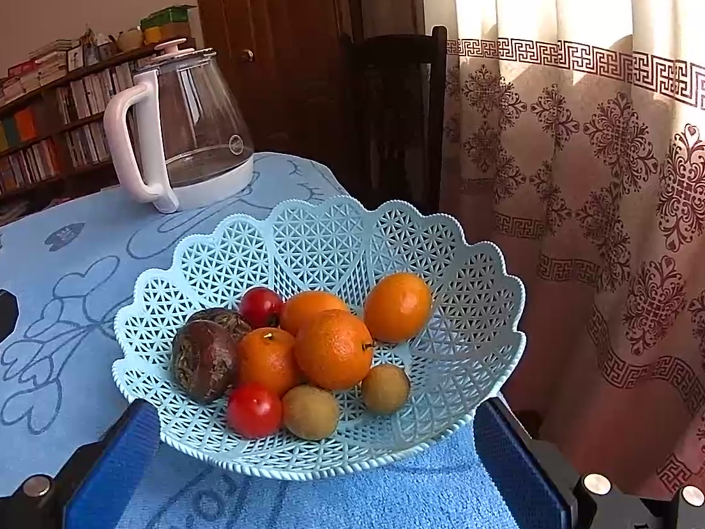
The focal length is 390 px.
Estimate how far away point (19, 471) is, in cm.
16.9
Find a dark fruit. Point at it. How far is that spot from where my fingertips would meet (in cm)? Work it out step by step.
Where the fingertips would meet: pixel (316, 401), depth ≈ 12.9 cm
Dark fruit: pixel (205, 357), depth ≈ 17.9 cm
Forward = object depth - fingertip depth = 17.9 - 12.9 = 5.0 cm
Right of the fingertips ≈ -5.2 cm
Down from the fingertips ≈ -0.6 cm
Total distance = sqrt(forward^2 + right^2 + down^2) = sqrt(5.0^2 + (-5.2)^2 + (-0.6)^2) = 7.2 cm
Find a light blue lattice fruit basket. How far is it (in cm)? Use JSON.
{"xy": [336, 247], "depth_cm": 28.5}
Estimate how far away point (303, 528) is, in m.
0.143
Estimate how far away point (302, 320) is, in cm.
21.1
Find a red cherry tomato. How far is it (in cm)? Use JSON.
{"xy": [255, 409], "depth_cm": 16.9}
